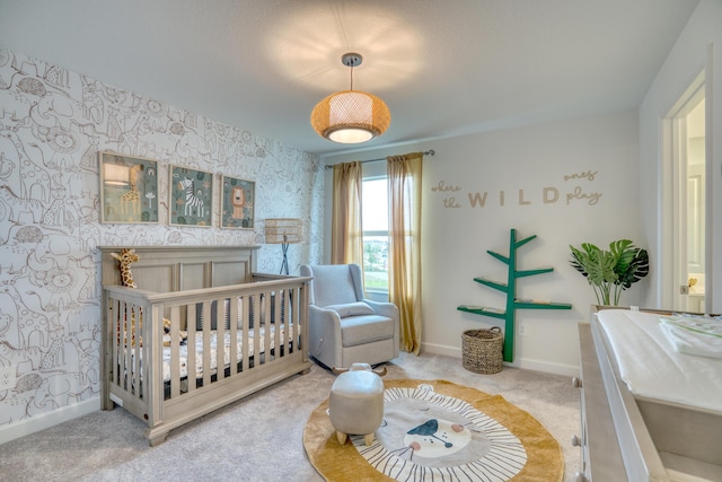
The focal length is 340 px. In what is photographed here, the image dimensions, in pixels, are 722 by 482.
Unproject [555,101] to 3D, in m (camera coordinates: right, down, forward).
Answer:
(1.50, -1.08, 2.63)

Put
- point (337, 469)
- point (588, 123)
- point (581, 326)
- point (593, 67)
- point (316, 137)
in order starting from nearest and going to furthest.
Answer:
point (581, 326), point (337, 469), point (593, 67), point (588, 123), point (316, 137)

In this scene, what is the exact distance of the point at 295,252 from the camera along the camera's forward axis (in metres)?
4.01

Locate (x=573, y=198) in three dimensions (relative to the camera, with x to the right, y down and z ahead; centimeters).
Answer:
(188, -38, 302)

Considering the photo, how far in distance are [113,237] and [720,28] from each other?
3.49 metres

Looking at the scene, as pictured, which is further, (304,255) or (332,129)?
(304,255)

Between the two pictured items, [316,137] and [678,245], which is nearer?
[678,245]

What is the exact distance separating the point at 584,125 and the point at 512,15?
1.82 meters

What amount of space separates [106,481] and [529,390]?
2.79 m

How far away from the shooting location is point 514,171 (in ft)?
10.7

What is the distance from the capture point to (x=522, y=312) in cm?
323

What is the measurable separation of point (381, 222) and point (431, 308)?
1.14 metres

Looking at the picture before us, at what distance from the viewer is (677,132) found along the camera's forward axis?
83.1 inches

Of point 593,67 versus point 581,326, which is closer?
point 581,326

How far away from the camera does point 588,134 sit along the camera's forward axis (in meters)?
2.96

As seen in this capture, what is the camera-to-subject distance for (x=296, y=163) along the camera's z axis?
13.2 feet

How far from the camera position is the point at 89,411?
2.31m

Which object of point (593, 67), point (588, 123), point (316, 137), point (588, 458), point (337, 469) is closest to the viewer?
point (588, 458)

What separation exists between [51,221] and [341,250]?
264 cm

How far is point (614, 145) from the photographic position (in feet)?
9.38

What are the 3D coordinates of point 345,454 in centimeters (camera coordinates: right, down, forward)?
(-8, 117, 186)

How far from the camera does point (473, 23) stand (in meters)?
1.68

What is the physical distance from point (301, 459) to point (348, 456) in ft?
0.81
